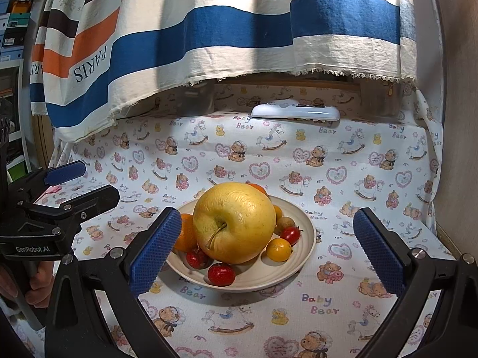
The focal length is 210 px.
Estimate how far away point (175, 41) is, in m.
0.282
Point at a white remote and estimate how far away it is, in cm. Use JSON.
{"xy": [295, 112], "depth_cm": 31.3}
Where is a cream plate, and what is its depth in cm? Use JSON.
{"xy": [268, 275], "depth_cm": 19.3}
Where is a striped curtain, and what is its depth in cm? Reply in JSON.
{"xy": [234, 23], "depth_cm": 27.0}
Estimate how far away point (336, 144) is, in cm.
32.1
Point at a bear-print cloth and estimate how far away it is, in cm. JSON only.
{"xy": [335, 157], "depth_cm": 33.0}
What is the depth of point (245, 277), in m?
0.189
